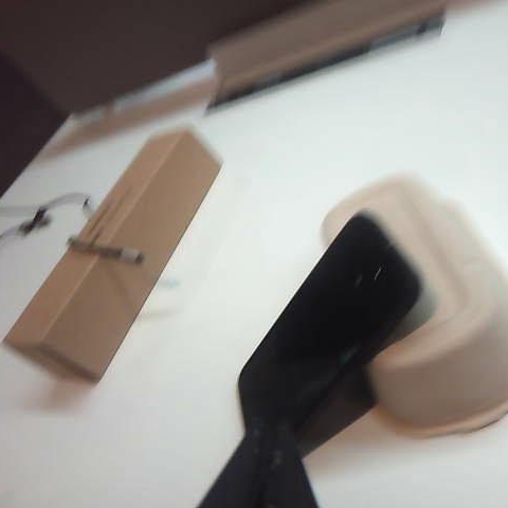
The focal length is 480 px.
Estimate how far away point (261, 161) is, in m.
0.565
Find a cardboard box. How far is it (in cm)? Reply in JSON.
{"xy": [74, 323], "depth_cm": 42.5}
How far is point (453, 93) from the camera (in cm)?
47.1
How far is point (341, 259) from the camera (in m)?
0.311
